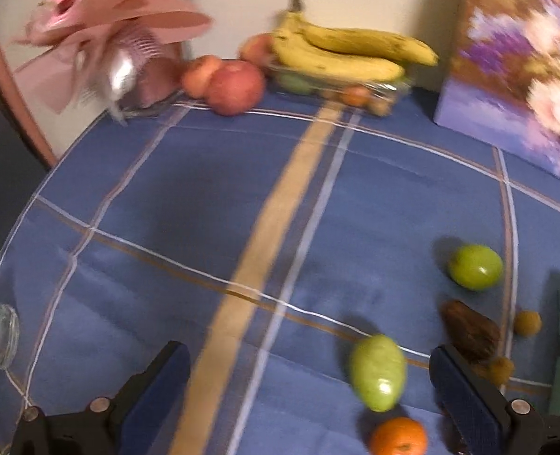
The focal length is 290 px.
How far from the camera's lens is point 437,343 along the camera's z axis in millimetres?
183

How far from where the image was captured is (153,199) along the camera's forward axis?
0.944 ft

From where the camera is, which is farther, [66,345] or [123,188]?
[123,188]

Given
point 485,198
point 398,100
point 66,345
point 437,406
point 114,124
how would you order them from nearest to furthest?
point 437,406
point 66,345
point 485,198
point 398,100
point 114,124

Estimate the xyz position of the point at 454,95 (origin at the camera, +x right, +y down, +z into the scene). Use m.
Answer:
(0.211, -0.172, 0.285)

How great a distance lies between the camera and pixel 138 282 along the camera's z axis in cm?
23.5

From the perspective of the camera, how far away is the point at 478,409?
0.055 metres

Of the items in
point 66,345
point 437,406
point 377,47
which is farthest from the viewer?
point 377,47

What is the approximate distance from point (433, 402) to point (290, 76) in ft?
1.234

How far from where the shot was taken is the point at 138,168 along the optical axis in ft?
1.058

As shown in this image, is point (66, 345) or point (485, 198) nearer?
point (66, 345)

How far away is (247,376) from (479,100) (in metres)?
0.392

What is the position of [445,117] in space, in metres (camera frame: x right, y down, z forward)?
(0.209, -0.149, 0.311)

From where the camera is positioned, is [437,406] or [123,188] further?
[123,188]

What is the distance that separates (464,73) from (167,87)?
1.326 feet

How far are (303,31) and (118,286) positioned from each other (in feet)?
1.230

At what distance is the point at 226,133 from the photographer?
33.5cm

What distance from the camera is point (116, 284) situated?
0.236 meters

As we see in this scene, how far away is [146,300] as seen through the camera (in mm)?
225

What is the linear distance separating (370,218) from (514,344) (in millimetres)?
176

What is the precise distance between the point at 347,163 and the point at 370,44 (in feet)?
0.551

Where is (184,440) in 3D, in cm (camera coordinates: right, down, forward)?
(-7.6, 15.3, 16.1)

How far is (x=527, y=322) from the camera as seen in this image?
16.2cm
